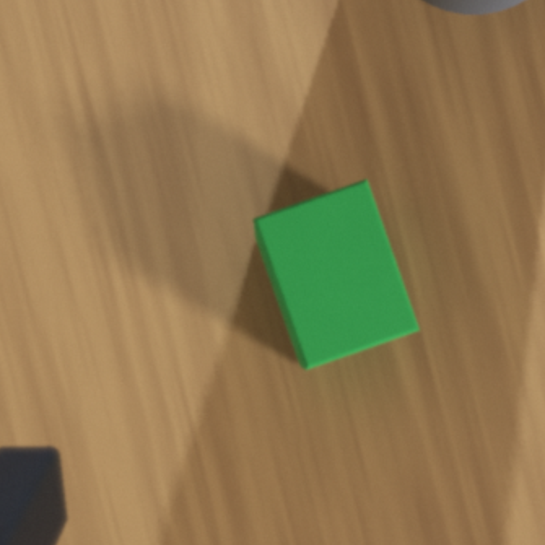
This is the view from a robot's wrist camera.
### How far should the end effector advance along its axis to be level with the block at (334, 275) (mm)?
78 millimeters

